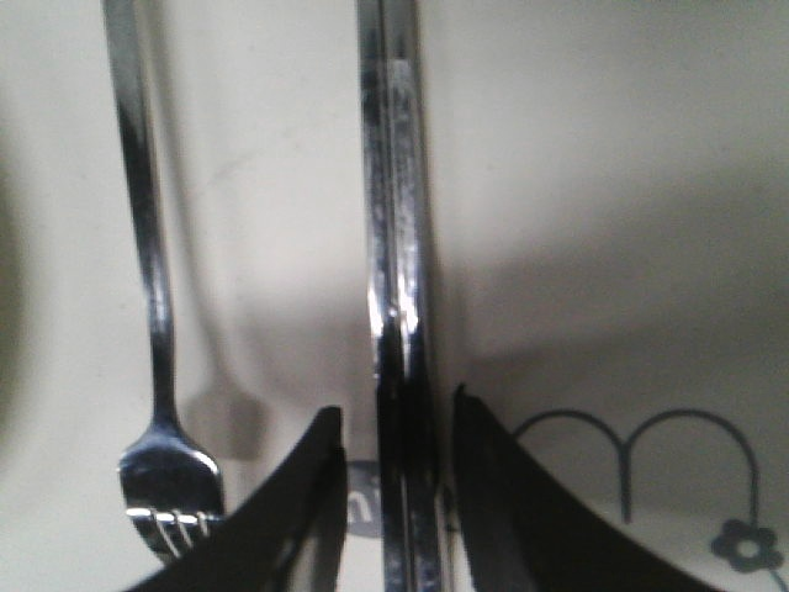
distance, fingertips to the silver fork at (x=170, y=481) (mm): 51
